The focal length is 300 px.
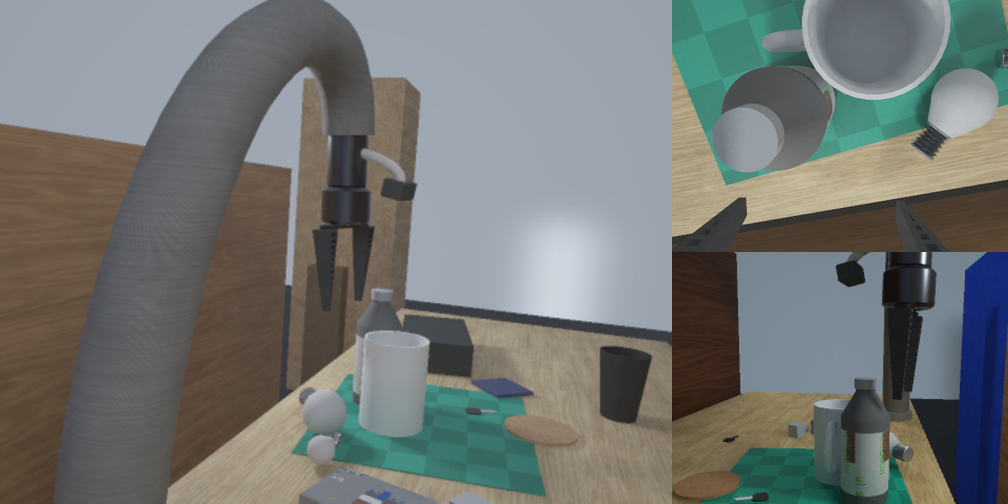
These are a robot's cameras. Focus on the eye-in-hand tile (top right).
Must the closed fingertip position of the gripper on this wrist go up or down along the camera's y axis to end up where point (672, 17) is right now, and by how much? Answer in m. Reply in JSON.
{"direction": "up", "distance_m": 0.148}

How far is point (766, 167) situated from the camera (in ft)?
0.594

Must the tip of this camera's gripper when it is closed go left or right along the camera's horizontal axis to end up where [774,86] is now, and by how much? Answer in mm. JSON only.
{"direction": "left", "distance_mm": 25}

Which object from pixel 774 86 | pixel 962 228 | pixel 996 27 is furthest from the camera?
pixel 962 228

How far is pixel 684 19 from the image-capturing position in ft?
0.925

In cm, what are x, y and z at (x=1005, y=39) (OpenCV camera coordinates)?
(15.1, -7.9, 27.4)

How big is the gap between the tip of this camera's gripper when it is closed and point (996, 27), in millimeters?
230

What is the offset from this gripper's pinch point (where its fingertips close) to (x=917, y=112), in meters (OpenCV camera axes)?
(0.085, -0.059, 0.124)

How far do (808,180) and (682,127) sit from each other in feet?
0.460

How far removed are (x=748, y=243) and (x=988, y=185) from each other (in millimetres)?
802

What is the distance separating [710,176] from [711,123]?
5.7 cm

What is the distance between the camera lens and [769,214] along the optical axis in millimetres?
321

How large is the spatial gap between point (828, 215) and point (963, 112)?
86.1cm

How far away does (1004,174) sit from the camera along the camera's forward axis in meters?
0.301

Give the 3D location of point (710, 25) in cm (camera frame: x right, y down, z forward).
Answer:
(-12.2, -9.4, 28.2)

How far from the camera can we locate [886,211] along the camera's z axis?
3.245 ft

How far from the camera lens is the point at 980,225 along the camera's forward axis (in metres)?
0.813

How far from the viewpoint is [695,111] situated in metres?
0.302

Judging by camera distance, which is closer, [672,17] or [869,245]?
[672,17]

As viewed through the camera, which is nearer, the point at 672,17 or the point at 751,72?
the point at 751,72

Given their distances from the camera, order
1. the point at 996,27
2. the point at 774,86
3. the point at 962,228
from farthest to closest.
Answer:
the point at 962,228 > the point at 996,27 > the point at 774,86

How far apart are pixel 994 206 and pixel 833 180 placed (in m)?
0.765

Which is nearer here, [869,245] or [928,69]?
[928,69]

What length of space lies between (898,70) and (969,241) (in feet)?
2.168

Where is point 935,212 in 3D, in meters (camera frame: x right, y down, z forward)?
(0.294, 0.266, 0.924)

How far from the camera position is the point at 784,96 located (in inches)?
6.28

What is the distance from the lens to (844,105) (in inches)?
11.50
